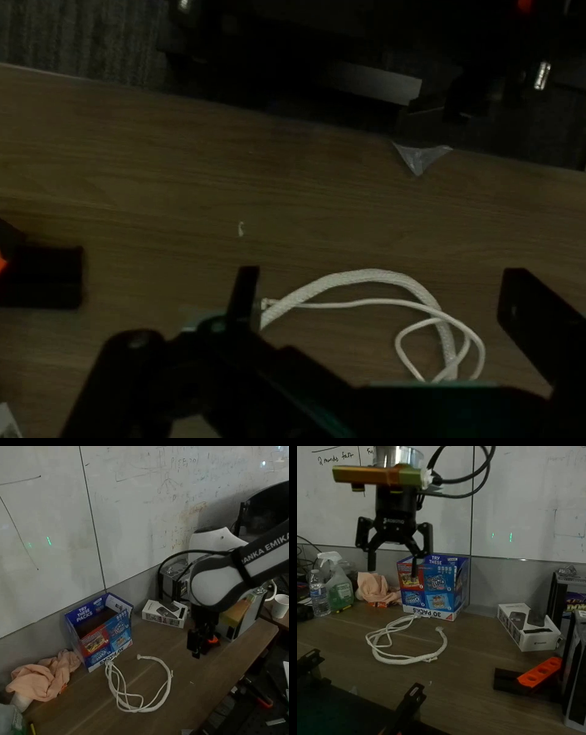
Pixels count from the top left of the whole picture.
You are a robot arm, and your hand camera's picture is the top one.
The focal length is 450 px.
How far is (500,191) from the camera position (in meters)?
0.474

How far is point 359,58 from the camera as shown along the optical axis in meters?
1.105

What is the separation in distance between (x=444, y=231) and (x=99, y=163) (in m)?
0.360

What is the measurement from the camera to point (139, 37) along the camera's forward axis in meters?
1.067

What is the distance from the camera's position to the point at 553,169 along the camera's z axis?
0.473 meters

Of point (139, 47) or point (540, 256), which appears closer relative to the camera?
point (540, 256)

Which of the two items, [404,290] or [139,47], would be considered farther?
[139,47]

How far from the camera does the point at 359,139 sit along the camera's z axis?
17.95 inches

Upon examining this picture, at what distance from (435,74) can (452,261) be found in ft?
2.601

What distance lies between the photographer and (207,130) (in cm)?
44.3

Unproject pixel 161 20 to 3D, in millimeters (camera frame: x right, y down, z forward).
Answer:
(-308, -470, 1061)

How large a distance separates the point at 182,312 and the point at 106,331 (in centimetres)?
8.2

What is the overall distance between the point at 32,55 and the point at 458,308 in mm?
1091

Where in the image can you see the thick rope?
(374, 276)

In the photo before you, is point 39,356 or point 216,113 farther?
point 39,356

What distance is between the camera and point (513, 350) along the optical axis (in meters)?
0.506

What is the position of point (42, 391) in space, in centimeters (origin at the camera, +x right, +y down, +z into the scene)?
(-27.0, 18.6, 48.6)

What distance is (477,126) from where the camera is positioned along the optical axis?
1.210 metres
